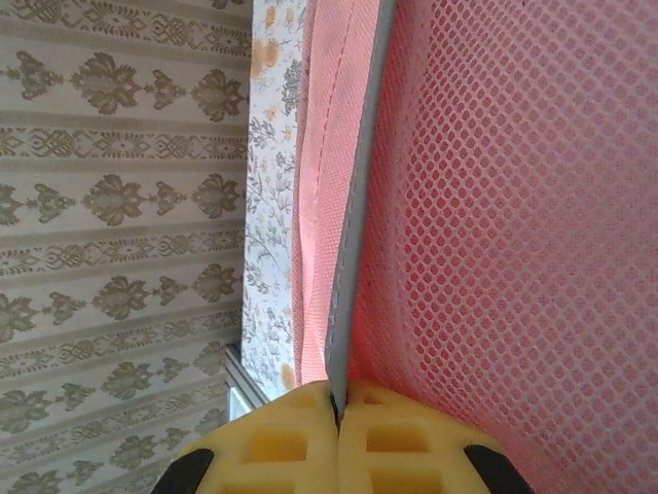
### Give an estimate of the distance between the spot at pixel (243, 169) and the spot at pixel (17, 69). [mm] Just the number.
281

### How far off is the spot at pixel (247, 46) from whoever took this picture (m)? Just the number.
0.550

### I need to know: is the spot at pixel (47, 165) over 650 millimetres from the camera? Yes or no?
no

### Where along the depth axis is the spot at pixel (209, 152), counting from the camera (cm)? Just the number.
57.0

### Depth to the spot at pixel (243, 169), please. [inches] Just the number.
23.9

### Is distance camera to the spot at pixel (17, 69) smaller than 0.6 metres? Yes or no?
yes

